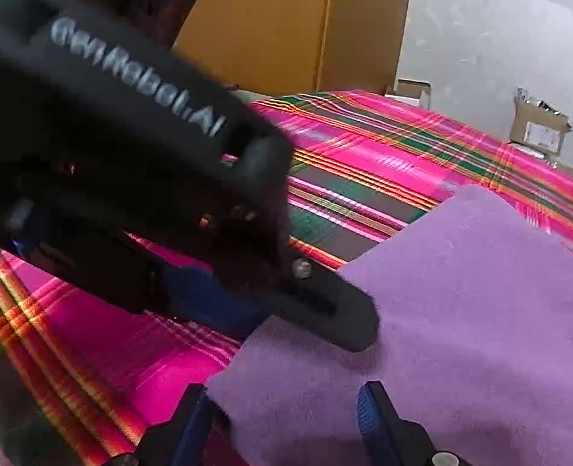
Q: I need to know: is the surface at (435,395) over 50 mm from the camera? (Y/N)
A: Y
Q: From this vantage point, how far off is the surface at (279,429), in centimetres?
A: That's 10.7 cm.
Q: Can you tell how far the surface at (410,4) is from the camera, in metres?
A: The camera is 1.279 m from the surface at (410,4).
